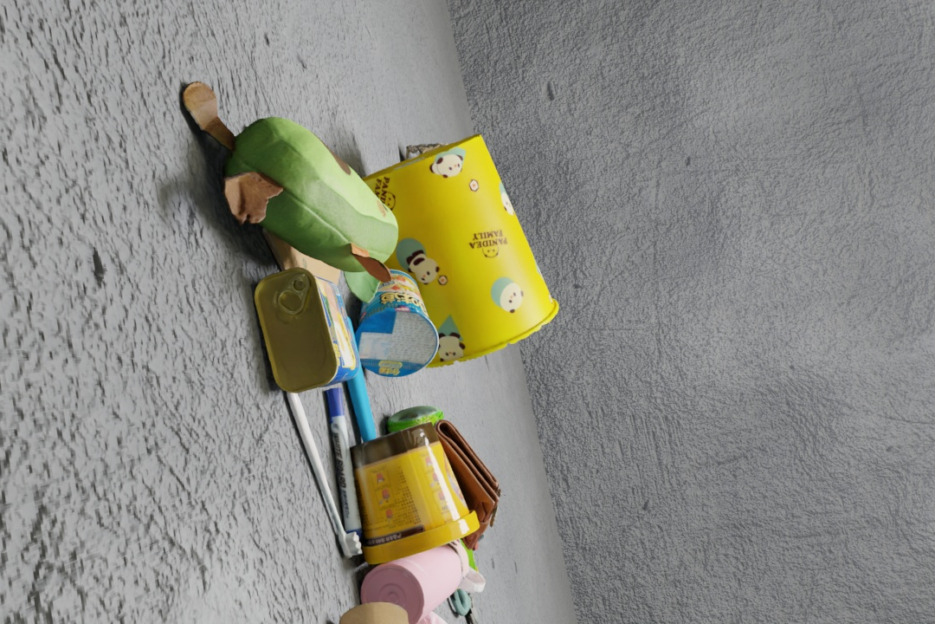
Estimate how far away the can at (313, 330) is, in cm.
69.4
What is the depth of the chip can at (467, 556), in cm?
97.3
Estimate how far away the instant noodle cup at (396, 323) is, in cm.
94.9
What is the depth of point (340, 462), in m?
0.764
